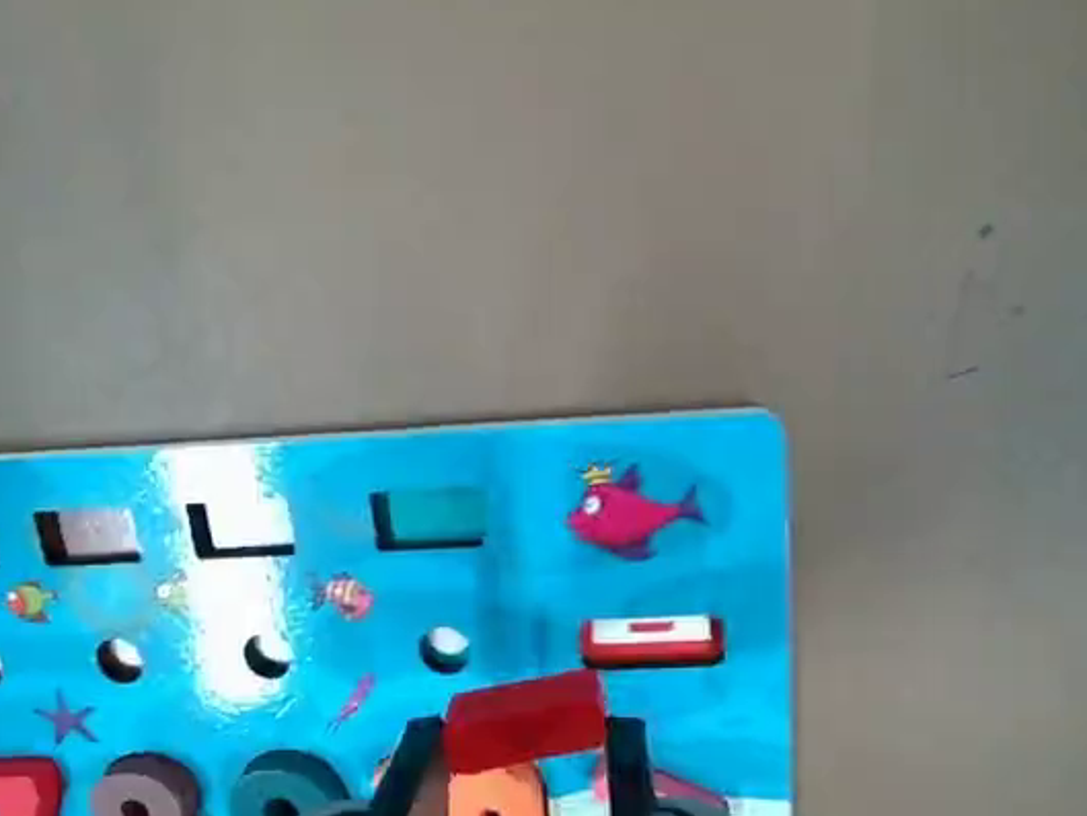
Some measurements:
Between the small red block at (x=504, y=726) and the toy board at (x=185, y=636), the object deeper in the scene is the toy board.
